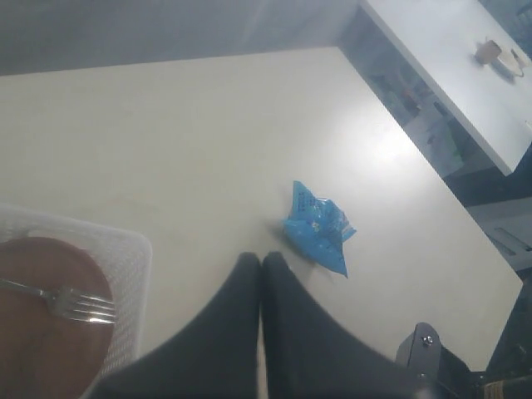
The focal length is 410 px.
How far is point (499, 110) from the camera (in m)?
1.383
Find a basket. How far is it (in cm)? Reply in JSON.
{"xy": [125, 274], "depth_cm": 39.2}
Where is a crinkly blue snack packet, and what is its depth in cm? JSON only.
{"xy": [320, 226], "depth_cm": 54.8}
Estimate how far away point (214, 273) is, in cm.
50.1
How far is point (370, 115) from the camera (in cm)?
92.0
